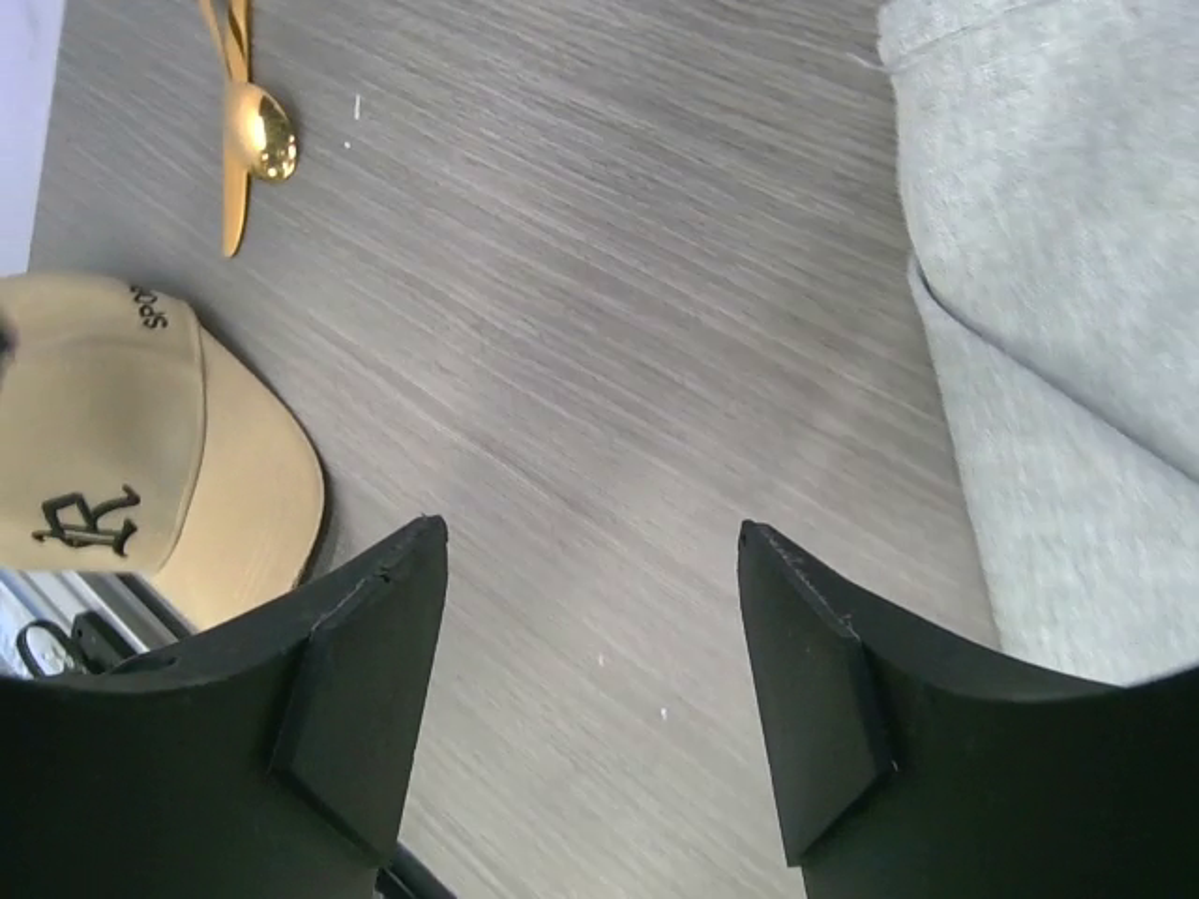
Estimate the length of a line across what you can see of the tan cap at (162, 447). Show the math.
Real size ≈ 17.0 cm
Endpoints: (162, 294), (162, 594)
Apparent size = 594 - 294 = 300 px
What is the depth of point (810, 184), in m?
0.250
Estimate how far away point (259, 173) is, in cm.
36.7
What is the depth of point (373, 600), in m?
0.102
